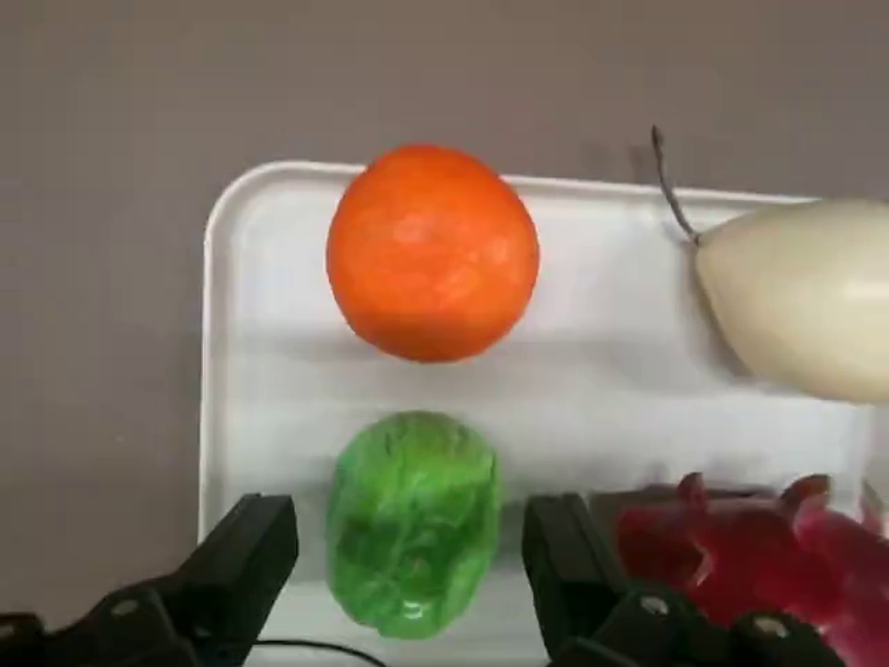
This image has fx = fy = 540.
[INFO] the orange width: 0.068 meters
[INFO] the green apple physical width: 0.060 meters
